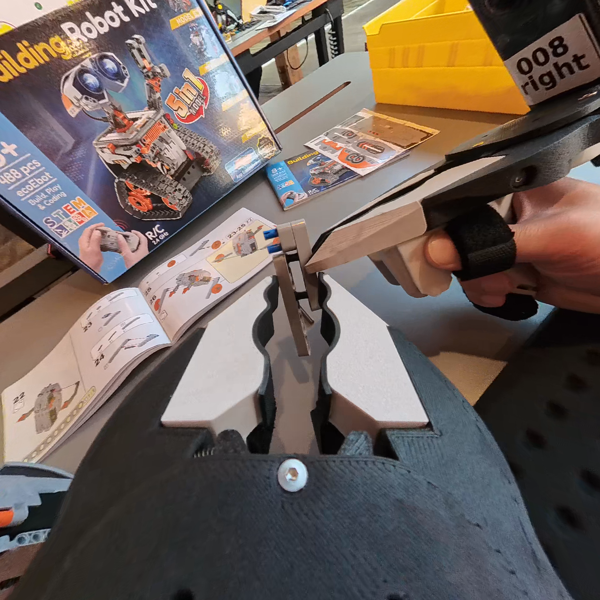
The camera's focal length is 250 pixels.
Please report the distance between the lens and pixel <430, 179>. Use inches.
5.2
Find the depth of pixel <153, 508>. Use inches.
1.8
I want to know how far pixel <164, 431> is from the camera. Use inches.
2.4
